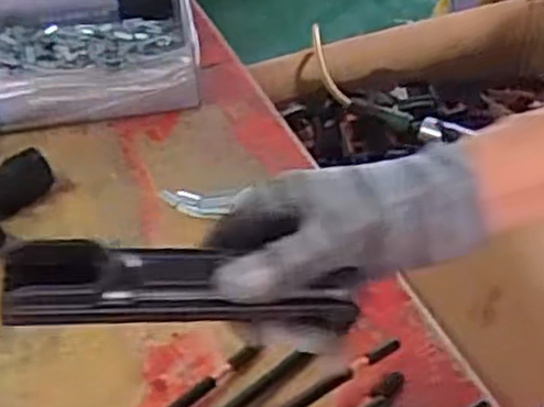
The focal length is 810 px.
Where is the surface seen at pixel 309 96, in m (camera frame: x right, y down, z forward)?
(0.047, -0.134, 0.996)

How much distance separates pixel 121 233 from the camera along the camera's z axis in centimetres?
63.5

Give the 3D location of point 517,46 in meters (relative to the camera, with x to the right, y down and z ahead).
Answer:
(0.336, -0.216, 1.085)

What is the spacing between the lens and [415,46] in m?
1.036

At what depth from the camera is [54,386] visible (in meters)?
0.532

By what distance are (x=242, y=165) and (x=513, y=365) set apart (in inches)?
11.44

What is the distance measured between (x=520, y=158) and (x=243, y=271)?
0.134 m

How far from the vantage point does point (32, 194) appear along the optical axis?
2.162 feet

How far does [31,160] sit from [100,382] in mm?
211

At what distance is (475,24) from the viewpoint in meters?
1.055

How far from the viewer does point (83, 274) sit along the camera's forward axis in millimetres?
347

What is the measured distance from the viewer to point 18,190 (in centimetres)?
65.4

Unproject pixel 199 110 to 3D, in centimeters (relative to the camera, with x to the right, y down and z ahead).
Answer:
(-6.6, -8.7, 74.6)

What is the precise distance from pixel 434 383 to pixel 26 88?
1.396 ft

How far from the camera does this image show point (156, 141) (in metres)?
0.721

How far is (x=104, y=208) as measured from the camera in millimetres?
651
